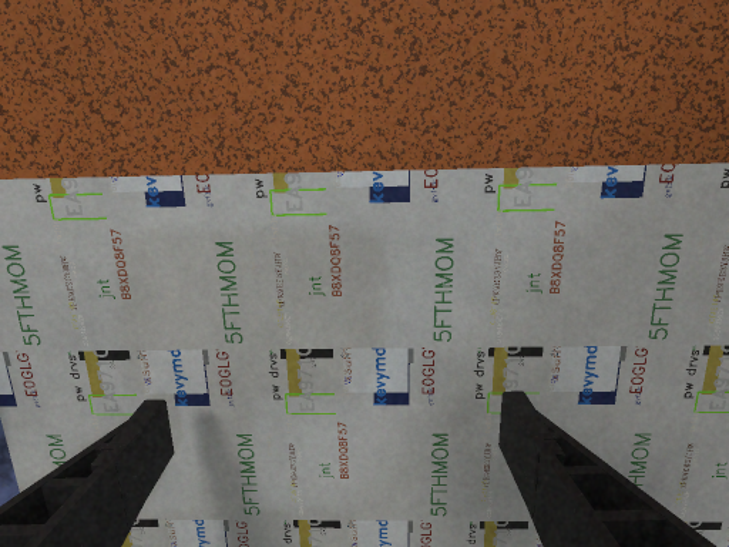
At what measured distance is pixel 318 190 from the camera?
0.492 feet

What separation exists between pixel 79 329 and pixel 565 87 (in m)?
0.183

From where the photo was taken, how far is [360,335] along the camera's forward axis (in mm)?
163

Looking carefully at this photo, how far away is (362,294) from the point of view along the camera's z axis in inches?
6.25

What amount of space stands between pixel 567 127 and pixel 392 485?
0.468ft

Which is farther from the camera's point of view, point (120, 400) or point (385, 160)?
point (120, 400)

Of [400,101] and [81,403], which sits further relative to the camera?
[81,403]

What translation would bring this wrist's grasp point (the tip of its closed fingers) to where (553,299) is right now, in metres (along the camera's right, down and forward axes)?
(0.074, -0.040, 0.007)

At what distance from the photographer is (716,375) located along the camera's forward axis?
163 millimetres

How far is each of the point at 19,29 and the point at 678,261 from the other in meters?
0.222

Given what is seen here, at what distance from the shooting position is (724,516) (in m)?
0.178

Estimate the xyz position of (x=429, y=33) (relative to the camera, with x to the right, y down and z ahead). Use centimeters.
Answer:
(1.9, -7.2, 13.7)

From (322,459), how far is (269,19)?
0.153 m

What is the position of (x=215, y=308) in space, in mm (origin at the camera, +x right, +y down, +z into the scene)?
(-52, 12, 162)

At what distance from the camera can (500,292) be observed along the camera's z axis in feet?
0.515

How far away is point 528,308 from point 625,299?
0.033 meters

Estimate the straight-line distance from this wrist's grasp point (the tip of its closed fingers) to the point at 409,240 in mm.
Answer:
65

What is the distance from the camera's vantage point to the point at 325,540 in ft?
0.612

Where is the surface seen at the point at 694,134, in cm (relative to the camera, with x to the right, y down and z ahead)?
(10.2, -4.3, 14.2)

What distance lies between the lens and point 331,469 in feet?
0.583

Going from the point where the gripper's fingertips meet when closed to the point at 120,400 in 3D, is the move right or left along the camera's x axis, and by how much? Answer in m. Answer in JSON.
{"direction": "left", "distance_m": 0.082}

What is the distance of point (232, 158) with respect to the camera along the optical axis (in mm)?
148

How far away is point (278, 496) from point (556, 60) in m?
0.183
